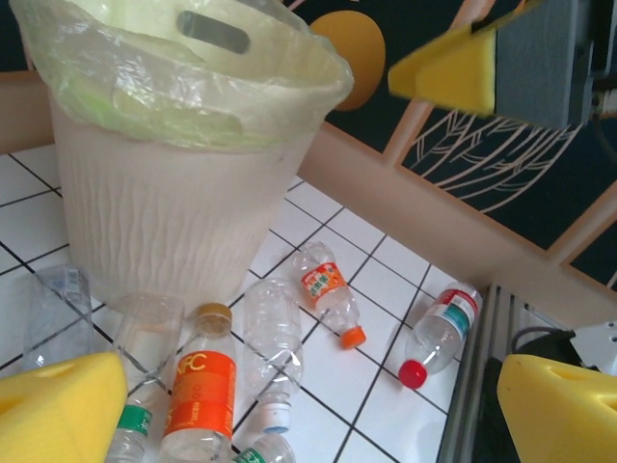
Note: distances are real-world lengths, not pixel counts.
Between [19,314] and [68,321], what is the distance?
48 mm

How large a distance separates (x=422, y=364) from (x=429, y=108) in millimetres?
450

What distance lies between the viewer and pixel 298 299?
0.54m

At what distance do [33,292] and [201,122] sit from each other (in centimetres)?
29.0

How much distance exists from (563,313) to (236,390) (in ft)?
2.11

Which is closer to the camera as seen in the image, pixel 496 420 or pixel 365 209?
pixel 496 420

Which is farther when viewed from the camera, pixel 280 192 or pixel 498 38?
pixel 280 192

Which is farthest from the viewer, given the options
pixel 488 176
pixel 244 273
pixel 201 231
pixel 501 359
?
pixel 488 176

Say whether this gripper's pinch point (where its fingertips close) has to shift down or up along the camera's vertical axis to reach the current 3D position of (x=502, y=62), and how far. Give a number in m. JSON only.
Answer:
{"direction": "up", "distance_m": 0.109}

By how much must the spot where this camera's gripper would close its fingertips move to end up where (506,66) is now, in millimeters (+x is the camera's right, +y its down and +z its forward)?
(86, -107, 71)

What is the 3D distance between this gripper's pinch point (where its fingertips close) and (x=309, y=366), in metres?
0.39

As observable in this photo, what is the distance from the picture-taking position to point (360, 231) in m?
0.72

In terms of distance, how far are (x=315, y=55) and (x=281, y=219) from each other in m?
0.31

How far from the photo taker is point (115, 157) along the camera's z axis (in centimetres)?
29.0

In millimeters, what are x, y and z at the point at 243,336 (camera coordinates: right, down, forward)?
(-73, 117, 437)

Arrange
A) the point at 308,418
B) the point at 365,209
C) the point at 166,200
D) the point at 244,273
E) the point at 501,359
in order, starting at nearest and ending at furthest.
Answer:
the point at 166,200, the point at 308,418, the point at 244,273, the point at 501,359, the point at 365,209

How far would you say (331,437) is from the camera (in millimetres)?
404

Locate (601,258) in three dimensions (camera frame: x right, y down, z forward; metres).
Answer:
(0.508, 0.044, 0.651)

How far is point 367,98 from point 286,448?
0.61 meters

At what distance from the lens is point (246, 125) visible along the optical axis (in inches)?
10.89

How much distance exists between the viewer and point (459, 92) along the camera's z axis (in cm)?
17.7

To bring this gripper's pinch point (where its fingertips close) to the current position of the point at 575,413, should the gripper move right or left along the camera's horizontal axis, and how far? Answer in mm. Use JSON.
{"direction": "right", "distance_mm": 48}

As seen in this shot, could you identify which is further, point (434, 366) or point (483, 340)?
point (483, 340)

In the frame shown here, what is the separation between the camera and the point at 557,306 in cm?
71.7

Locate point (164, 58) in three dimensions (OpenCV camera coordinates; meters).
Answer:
(-0.088, -0.109, 0.235)

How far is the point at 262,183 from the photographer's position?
33.9 centimetres

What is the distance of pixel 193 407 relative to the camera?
321 millimetres
